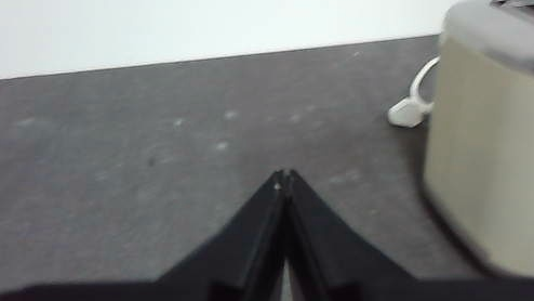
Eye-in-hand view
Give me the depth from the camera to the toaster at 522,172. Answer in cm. 32.1 centimeters
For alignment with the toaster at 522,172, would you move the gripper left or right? right
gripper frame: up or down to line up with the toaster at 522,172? down
